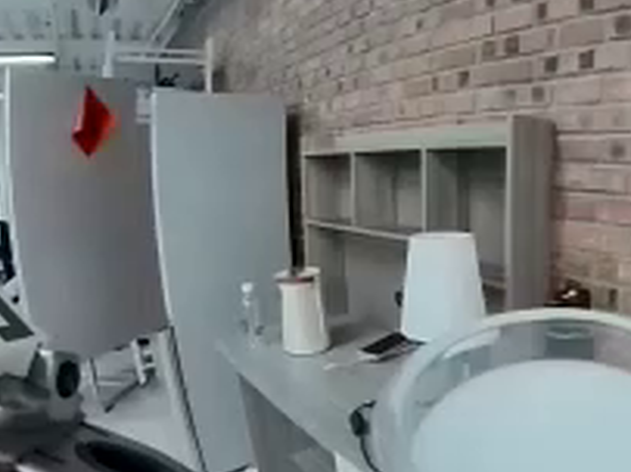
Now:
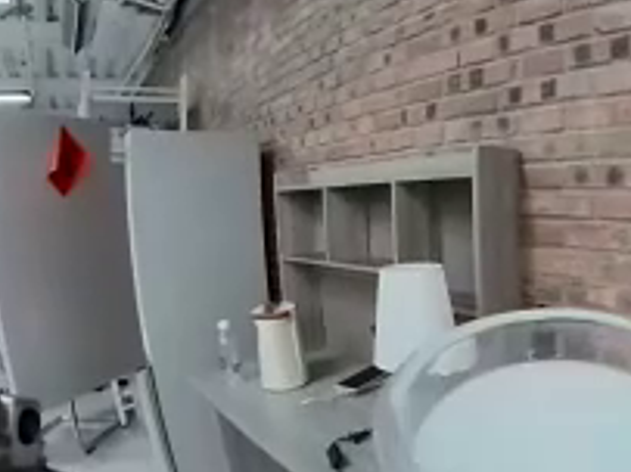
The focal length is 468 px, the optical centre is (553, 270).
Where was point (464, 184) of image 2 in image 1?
[497, 154]
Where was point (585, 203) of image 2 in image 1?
[620, 178]
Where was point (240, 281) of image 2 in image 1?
[264, 244]
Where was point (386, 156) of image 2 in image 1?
[416, 123]
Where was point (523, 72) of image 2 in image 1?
[561, 42]
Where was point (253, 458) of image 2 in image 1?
[273, 420]
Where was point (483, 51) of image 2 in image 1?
[519, 18]
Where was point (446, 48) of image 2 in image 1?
[480, 14]
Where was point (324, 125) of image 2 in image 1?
[353, 90]
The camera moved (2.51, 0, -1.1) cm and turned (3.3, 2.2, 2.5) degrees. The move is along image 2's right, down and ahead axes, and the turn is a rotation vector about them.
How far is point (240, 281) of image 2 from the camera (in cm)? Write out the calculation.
Same point in image 1: (264, 244)
Lens distortion: too large to triangulate
Estimated depth ≈ 161.5 cm
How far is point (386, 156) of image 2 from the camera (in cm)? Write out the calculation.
Same point in image 1: (416, 123)
Lens distortion: too large to triangulate
Estimated depth ≈ 126.1 cm
